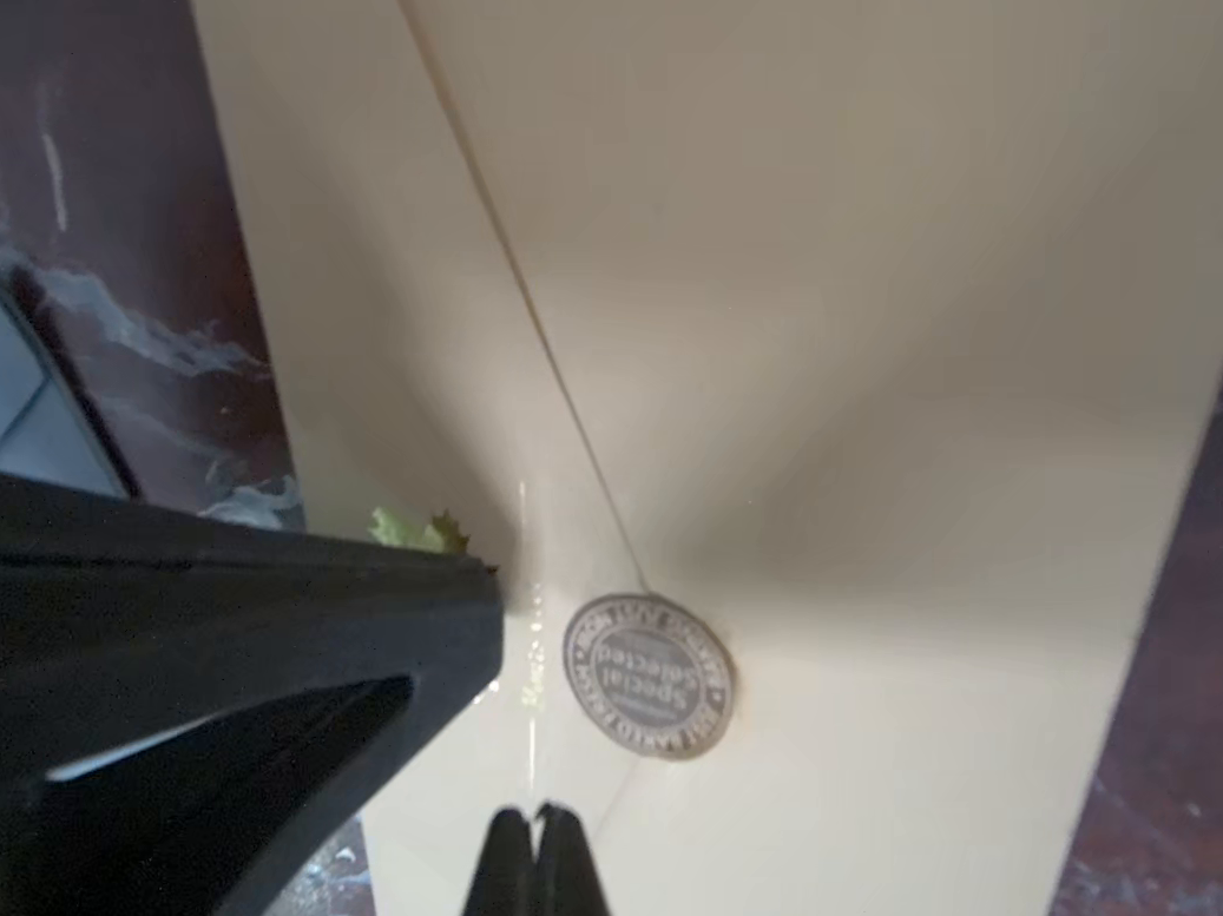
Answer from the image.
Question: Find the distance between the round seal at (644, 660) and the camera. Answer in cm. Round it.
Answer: 12 centimetres

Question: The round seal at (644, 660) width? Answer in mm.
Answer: 26 millimetres

